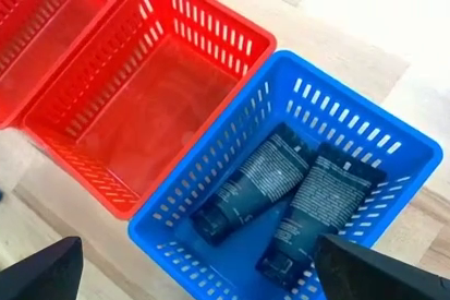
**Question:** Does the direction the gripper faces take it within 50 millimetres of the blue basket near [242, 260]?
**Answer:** no

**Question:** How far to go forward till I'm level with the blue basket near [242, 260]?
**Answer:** 126 millimetres

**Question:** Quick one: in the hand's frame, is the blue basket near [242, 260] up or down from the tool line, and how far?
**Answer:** down by 77 millimetres

